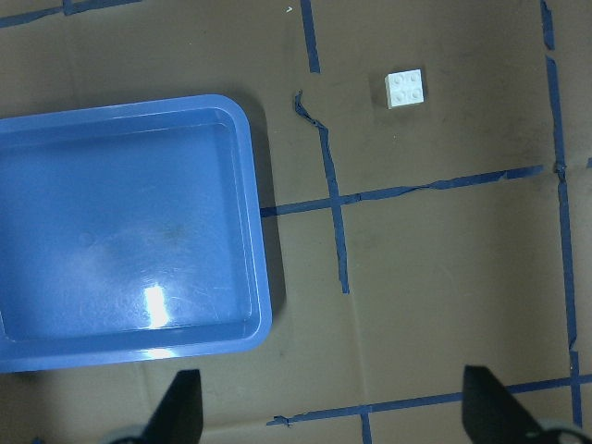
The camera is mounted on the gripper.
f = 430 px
L/R offset to the blue tray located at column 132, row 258 from the tips? Roughly is fine.
194 mm left
How far in the gripper's pointing direction does the blue tray lie beyond the fingertips? Roughly is fine.
roughly 312 mm
